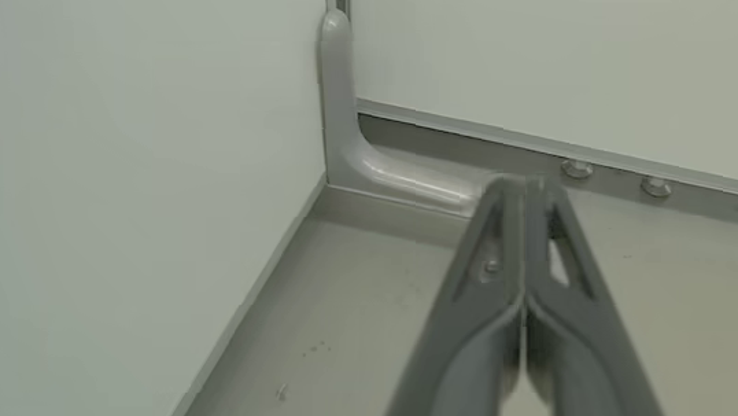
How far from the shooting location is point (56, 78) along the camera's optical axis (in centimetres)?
31.2

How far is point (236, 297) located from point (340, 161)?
0.171 metres

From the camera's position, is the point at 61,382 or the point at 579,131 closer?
the point at 61,382

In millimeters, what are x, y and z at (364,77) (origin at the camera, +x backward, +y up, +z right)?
(-751, 146, -3)

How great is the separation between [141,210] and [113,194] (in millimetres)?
29

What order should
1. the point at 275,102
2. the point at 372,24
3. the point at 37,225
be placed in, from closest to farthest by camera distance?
1. the point at 37,225
2. the point at 275,102
3. the point at 372,24

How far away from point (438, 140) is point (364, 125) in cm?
9.5

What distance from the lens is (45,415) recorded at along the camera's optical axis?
368 millimetres

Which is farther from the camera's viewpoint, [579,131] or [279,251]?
[579,131]

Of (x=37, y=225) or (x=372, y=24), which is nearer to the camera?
(x=37, y=225)

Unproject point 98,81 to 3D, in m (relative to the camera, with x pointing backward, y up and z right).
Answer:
(-0.336, 0.060, -0.124)

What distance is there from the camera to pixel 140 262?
0.415m

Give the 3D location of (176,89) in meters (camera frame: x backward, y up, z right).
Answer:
(-0.400, 0.068, -0.106)

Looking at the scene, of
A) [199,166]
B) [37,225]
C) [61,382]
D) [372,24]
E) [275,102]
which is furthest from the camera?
[372,24]

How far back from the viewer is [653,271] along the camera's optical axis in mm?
690

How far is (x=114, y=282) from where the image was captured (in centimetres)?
39.4

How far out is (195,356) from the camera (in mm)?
510

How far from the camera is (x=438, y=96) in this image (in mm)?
736

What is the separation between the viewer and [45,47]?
0.983 ft

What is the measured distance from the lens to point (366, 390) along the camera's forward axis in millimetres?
602

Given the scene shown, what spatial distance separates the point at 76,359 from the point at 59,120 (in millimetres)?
131

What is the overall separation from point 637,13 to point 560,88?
4.57 inches

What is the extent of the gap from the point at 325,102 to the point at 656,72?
32.7 centimetres
